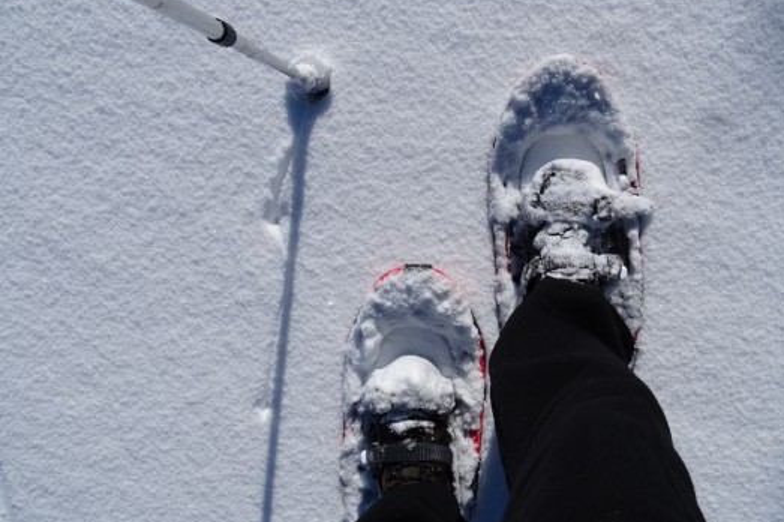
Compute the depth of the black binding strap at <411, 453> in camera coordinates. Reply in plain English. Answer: The range from the camera to the black binding strap at <411, 453> is 46.7 inches.
